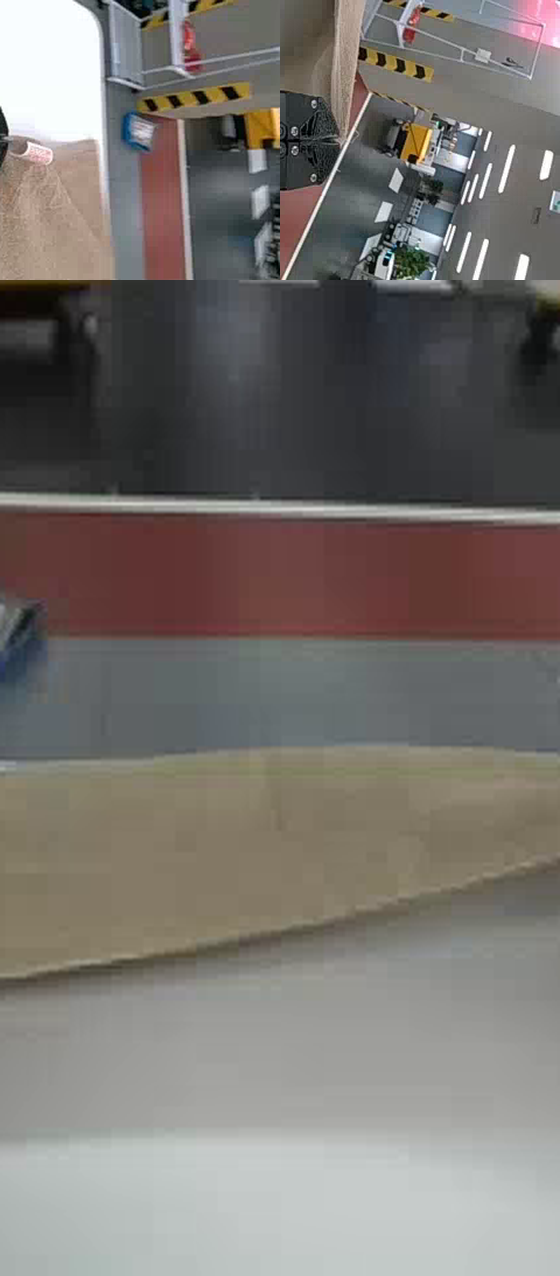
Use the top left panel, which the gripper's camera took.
does the spot at (x=117, y=62) sit further than 2.5 m away from the lens
Return JSON.
Answer:
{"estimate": false}
How much distance separates the camera from the spot at (x=115, y=151)? Use metres. Return JSON.
Answer:
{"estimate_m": 1.97}
Work out how far the spot at (x=143, y=158) is from the camera's viewpoint. Use metres. Return JSON.
Answer:
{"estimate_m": 2.34}
How far from the spot at (x=193, y=85) is the spot at (x=231, y=10)? Use metres. Return JSON.
Answer:
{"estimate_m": 0.52}
Length of the straight line joining the spot at (x=117, y=226) and the spot at (x=143, y=158)? Use metres. Return JSON.
Answer:
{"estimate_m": 0.62}
Depth reading at the spot at (x=170, y=176)? Use metres. Return JSON.
Answer:
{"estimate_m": 2.77}
